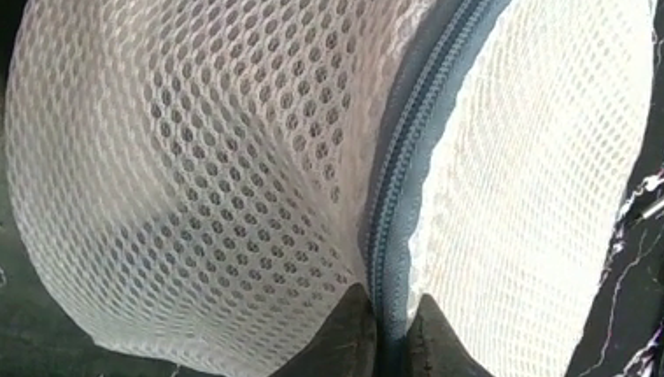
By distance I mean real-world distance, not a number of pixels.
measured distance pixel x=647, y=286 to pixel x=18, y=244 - 0.336 m
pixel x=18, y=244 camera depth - 0.270 m
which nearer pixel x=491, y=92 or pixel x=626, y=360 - Pixel x=491, y=92
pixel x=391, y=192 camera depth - 0.113 m
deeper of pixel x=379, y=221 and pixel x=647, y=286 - Pixel x=647, y=286
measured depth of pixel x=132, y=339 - 0.185 m
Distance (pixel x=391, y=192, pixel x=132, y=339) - 0.097 m
